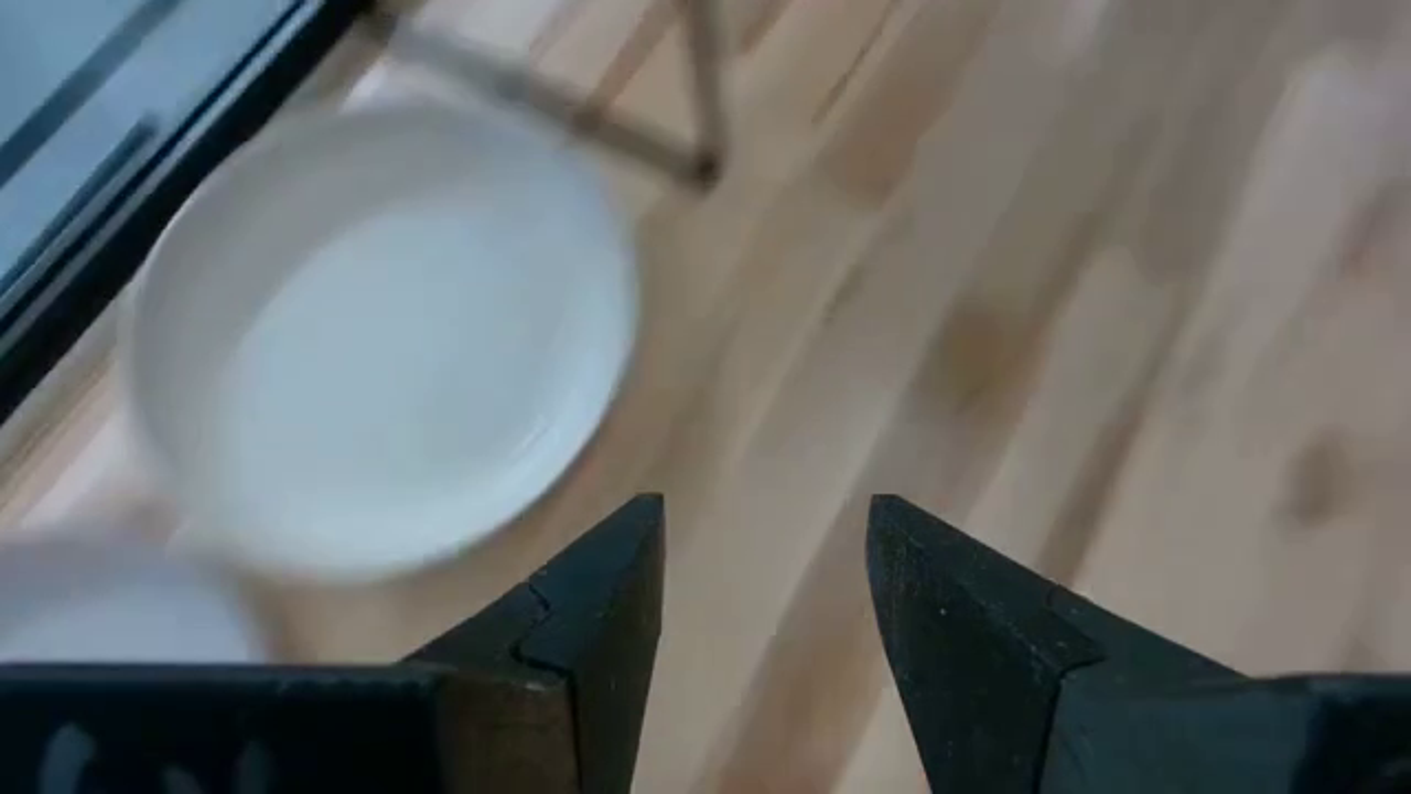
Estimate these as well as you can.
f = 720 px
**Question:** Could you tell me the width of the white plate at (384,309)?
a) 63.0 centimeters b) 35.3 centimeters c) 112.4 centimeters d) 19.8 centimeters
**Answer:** d

